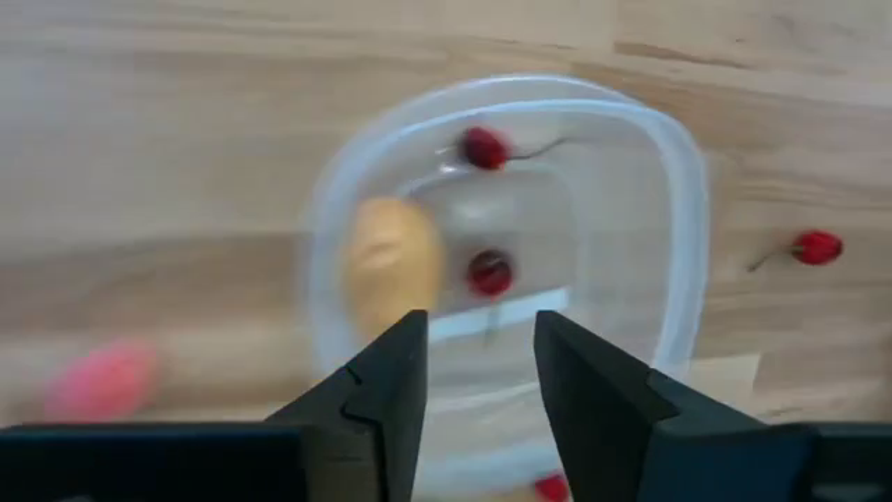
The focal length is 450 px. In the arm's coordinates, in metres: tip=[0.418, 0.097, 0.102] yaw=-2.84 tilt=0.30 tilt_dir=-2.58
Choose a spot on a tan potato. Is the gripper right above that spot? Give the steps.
Tan potato: pixel (395, 248)
Spot straight below the gripper: (422, 256)
Error right in the picture: about -0.011 m
Error up in the picture: about 0.005 m
Picture right, in the arm's axes = (cos(yaw), sin(yaw)) = (cos(-2.84), sin(-2.84)) = (-0.955, -0.297)
Picture up, in the arm's axes = (-sin(yaw), cos(yaw)) = (0.297, -0.955)
Move = error right * picture right + error up * picture up = -0.011 * (-0.955, -0.297) + 0.005 * (0.297, -0.955) = (0.012, -0.002) m
New position = tip + move = (0.418, 0.097) + (0.012, -0.002) = (0.430, 0.095) m
Distance to move = sqrt(0.012^2 + (-0.002)^2) = 0.012 m
Lined up (within 0.02 m)? 0.012 < 0.02, so yes
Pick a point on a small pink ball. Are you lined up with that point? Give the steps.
Small pink ball: pixel (101, 391)
Spot straight below the gripper: (422, 256)
Error right in the picture: about -0.137 m
Error up in the picture: about -0.062 m
Picture right, in the arm's axes = (cos(yaw), sin(yaw)) = (cos(-2.84), sin(-2.84)) = (-0.955, -0.297)
Picture up, in the arm's axes = (-sin(yaw), cos(yaw)) = (0.297, -0.955)
Move = error right * picture right + error up * picture up = -0.137 * (-0.955, -0.297) + (-0.062) * (0.297, -0.955) = (0.112, 0.100) m
New position = tip + move = (0.418, 0.097) + (0.112, 0.100) = (0.530, 0.197) m
Distance to move = sqrt(0.112^2 + 0.100^2) = 0.150 m
Lined up (within 0.02 m)? 0.150 >= 0.02, so no
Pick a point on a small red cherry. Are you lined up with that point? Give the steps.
Small red cherry: pixel (481, 144)
Spot straight below the gripper: (422, 256)
Error right in the picture: about 0.037 m
Error up in the picture: about 0.041 m
Picture right, in the arm's axes = (cos(yaw), sin(yaw)) = (cos(-2.84), sin(-2.84)) = (-0.955, -0.297)
Picture up, in the arm's axes = (-sin(yaw), cos(yaw)) = (0.297, -0.955)
Move = error right * picture right + error up * picture up = 0.037 * (-0.955, -0.297) + 0.041 * (0.297, -0.955) = (-0.023, -0.050) m
New position = tip + move = (0.418, 0.097) + (-0.023, -0.050) = (0.395, 0.047) m
Distance to move = sqrt((-0.023)^2 + (-0.050)^2) = 0.055 m
Lined up (within 0.02 m)? 0.055 >= 0.02, so no
